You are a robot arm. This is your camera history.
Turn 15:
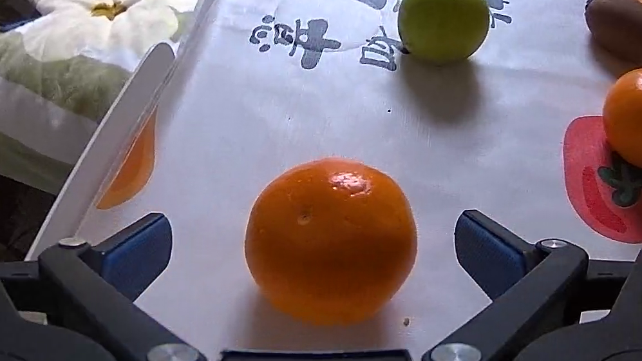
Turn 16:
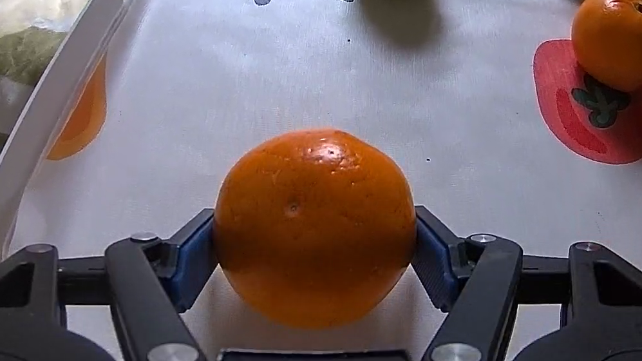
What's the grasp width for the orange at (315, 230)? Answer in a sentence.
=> The span of the orange at (315, 230) from edge to edge is 5.4 cm.
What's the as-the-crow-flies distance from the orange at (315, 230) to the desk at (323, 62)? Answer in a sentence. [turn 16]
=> The distance from the orange at (315, 230) to the desk at (323, 62) is 12.5 cm.
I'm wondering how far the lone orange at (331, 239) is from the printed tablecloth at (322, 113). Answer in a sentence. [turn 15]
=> The segment joining the printed tablecloth at (322, 113) and the lone orange at (331, 239) has a length of 10.7 cm.
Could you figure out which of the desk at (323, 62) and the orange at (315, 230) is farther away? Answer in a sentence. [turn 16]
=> From the camera's viewpoint, the farther of the desk at (323, 62) and the orange at (315, 230) is the desk.
